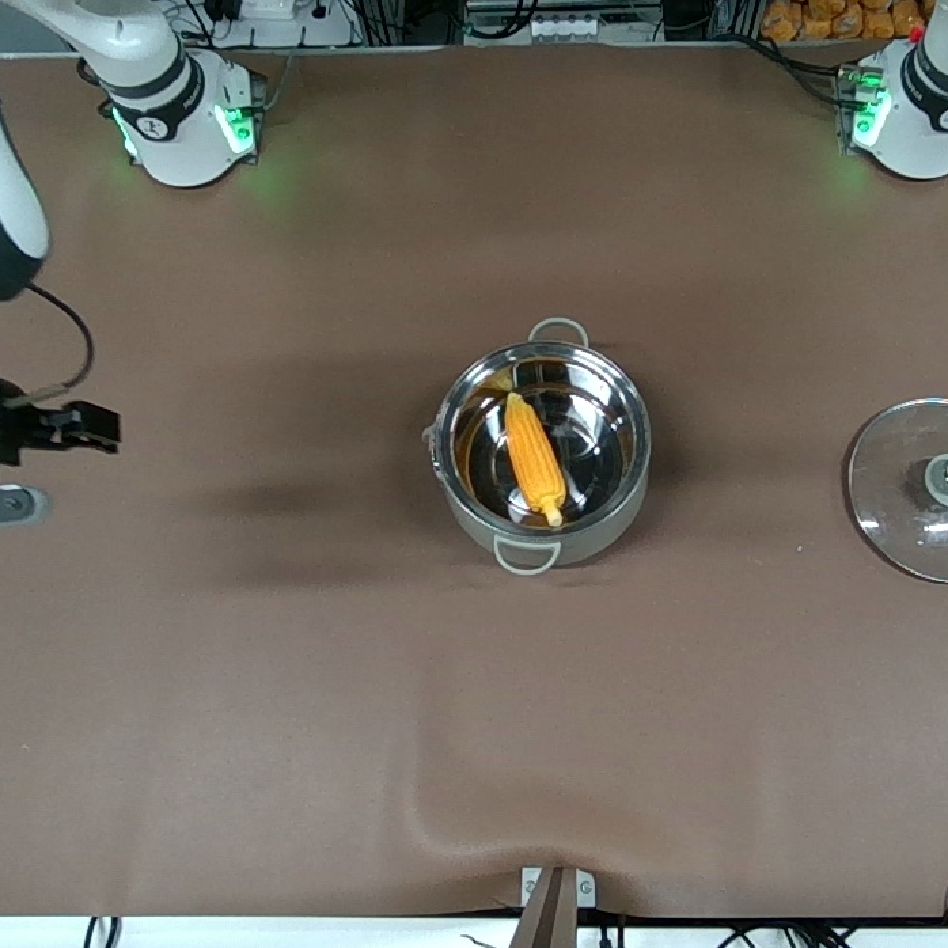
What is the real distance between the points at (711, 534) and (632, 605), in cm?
13.1
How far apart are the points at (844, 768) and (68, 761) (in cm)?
88.0
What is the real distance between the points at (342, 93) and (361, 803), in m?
1.001
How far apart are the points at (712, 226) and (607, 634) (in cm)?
58.6
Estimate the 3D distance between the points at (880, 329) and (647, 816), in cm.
68.8
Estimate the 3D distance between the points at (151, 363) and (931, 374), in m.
1.030
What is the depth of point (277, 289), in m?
1.218
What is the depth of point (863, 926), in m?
0.946
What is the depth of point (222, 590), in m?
1.075
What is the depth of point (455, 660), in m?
1.044
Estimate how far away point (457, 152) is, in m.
1.278
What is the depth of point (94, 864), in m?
0.977
